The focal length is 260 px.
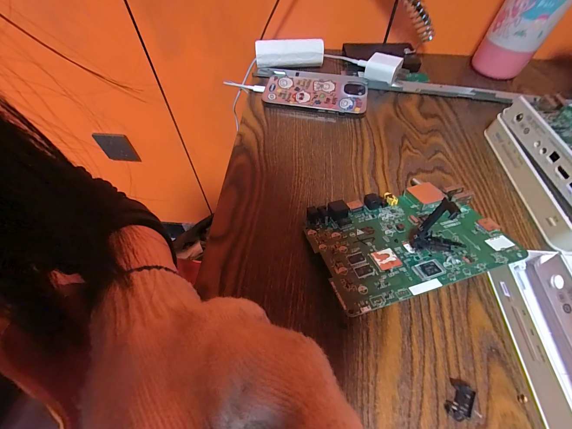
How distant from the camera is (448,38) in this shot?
45.7 cm

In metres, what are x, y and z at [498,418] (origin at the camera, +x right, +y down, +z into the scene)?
(0.145, 0.139, 0.178)

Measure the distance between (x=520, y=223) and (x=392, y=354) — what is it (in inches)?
7.56

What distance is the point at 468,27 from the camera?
1.443 ft

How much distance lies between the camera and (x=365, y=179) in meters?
0.292

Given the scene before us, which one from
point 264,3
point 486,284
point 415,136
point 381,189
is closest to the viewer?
point 486,284

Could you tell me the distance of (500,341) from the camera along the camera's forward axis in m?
0.203

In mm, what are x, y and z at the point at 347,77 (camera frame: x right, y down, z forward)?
(90, -200, 383)

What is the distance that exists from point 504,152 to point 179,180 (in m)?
0.718

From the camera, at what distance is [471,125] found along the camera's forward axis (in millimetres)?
343

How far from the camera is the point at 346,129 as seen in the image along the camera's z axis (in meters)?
0.336

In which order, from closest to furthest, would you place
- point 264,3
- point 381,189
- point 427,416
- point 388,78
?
point 427,416
point 381,189
point 388,78
point 264,3

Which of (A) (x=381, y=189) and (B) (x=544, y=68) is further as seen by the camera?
(B) (x=544, y=68)

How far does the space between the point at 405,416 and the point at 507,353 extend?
0.310 ft

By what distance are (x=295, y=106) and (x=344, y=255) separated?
0.224 meters

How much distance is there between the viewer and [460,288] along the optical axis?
228 millimetres

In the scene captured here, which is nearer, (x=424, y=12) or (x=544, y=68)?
(x=424, y=12)

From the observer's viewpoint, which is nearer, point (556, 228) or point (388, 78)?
point (556, 228)

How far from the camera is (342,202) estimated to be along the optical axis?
26.2 centimetres

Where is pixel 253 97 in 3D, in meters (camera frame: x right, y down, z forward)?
(-0.047, -0.171, 0.382)

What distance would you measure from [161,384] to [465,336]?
226mm

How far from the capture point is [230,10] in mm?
371

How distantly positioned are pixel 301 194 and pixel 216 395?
223mm
